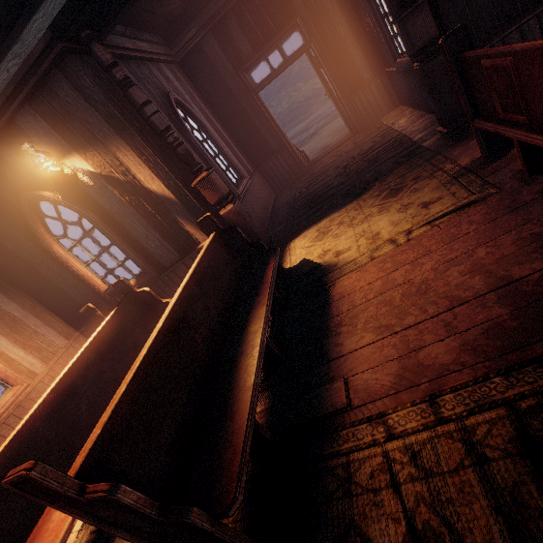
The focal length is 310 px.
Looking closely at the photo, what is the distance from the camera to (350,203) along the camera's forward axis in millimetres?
4679

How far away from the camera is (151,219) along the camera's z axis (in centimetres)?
505

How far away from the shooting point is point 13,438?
9.11 ft

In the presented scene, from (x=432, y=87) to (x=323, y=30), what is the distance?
427 centimetres

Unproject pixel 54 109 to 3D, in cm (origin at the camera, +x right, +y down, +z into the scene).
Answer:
(-291, -218, 432)

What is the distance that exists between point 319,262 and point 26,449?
340 centimetres

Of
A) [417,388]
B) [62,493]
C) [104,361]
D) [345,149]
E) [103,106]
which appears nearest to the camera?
[62,493]

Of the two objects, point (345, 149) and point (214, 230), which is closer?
point (214, 230)

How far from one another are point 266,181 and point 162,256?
4202mm

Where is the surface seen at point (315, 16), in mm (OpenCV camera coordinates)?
(944, -5439, 6588)

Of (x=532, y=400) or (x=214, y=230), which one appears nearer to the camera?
(x=532, y=400)

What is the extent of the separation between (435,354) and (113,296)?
532 cm

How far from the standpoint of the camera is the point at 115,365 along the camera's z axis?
385cm

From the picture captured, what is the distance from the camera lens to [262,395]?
2817 millimetres

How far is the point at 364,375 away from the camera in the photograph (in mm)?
2260

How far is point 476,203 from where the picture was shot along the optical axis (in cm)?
284

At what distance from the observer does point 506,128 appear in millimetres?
2501

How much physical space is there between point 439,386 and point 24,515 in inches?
132

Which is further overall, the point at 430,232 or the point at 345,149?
the point at 345,149

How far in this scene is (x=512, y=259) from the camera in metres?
2.16

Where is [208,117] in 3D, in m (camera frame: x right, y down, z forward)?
(-1.45, -3.58, 7.29)

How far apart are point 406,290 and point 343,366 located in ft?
2.79

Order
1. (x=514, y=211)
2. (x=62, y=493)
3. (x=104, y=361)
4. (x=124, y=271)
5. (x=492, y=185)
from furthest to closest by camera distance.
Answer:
(x=124, y=271) > (x=104, y=361) > (x=492, y=185) > (x=514, y=211) > (x=62, y=493)
